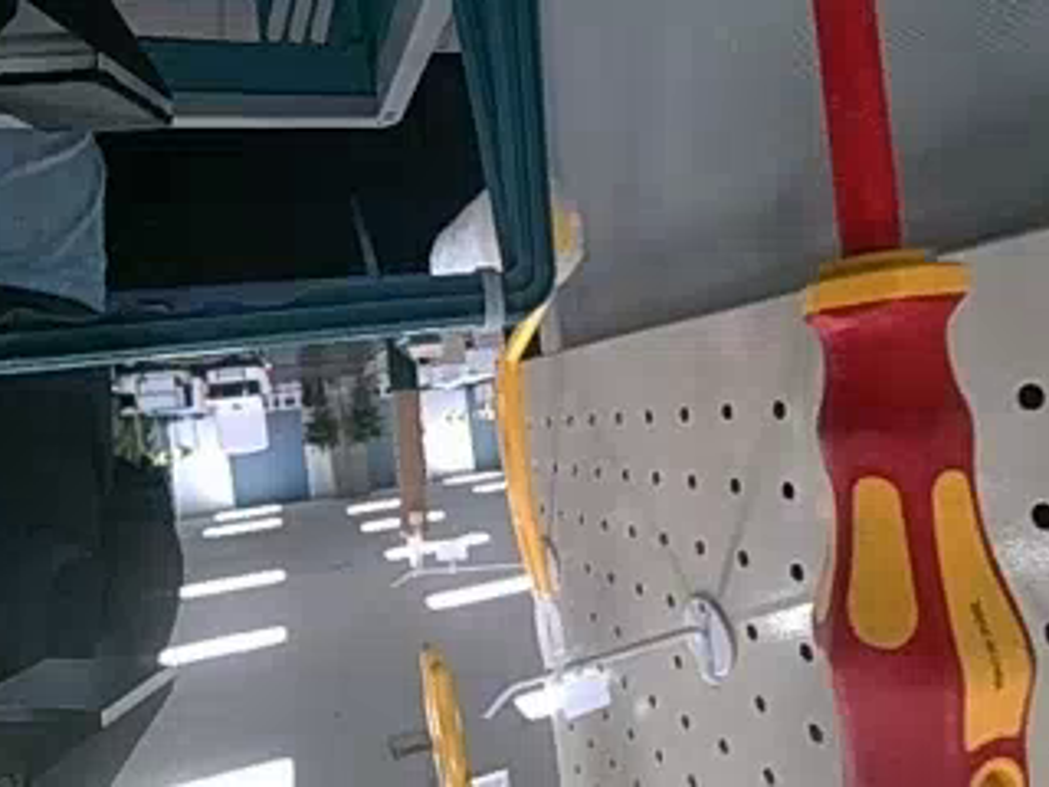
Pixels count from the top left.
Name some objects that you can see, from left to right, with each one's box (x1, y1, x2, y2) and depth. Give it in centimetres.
1. teal metal frame: [141, 0, 393, 95], 30.4 cm
2. yellow plastic strip: [420, 646, 469, 787], 41.5 cm
3. metal pegboard hook: [482, 594, 738, 718], 30.0 cm
4. yellow plastic strip: [495, 305, 554, 600], 26.7 cm
5. yellow plastic strip: [803, 252, 970, 315], 10.9 cm
6. red yellow screwdriver: [806, 0, 1036, 787], 10.6 cm
7. yellow plastic strip: [846, 475, 918, 649], 11.0 cm
8. yellow plastic strip: [931, 469, 1033, 751], 10.4 cm

